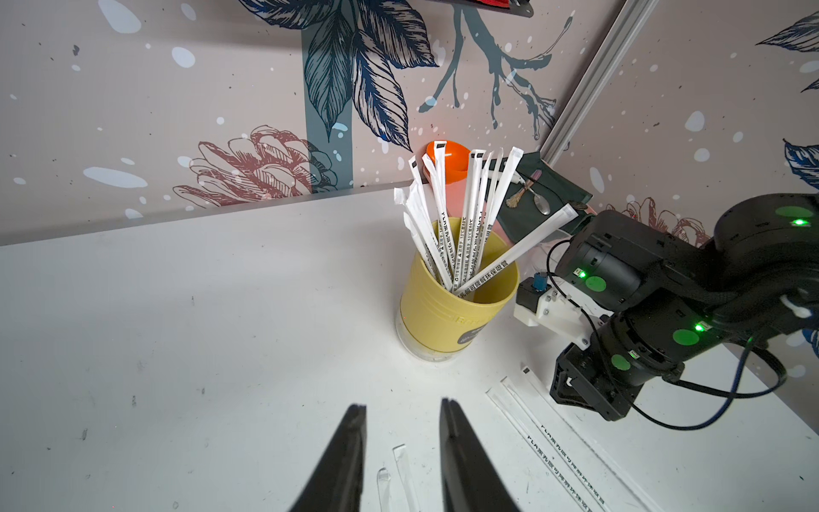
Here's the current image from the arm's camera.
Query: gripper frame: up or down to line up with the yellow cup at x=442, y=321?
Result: down
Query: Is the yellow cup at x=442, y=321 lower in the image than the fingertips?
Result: no
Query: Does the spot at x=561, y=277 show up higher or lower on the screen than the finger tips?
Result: higher
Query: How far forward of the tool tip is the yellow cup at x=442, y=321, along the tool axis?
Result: 0.182 meters
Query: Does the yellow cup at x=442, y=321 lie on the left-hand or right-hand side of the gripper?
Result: right
